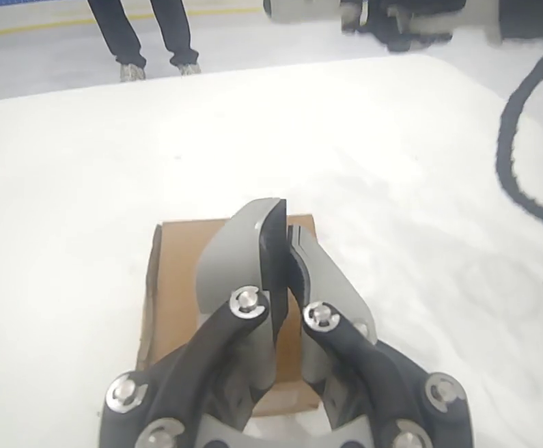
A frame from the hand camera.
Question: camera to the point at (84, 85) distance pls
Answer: 170.7 centimetres

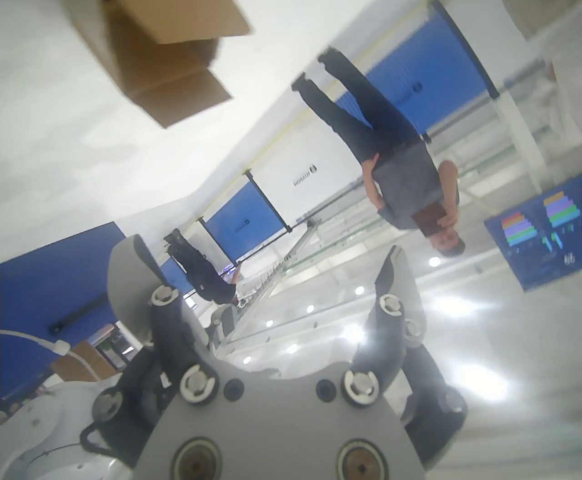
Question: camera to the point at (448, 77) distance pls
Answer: 212.8 centimetres

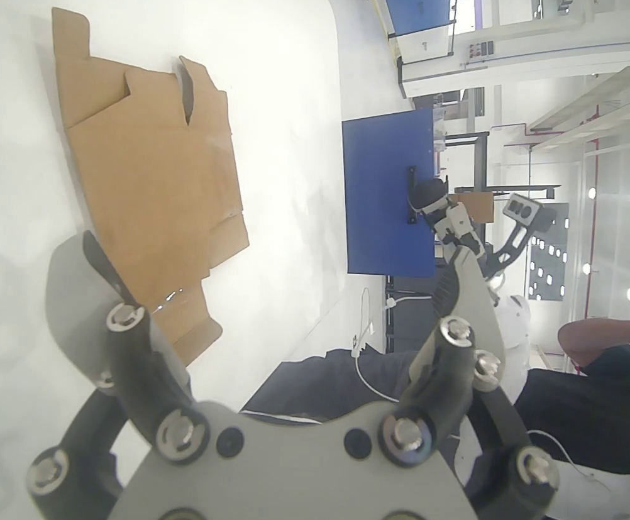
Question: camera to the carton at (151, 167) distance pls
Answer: 18.9 centimetres

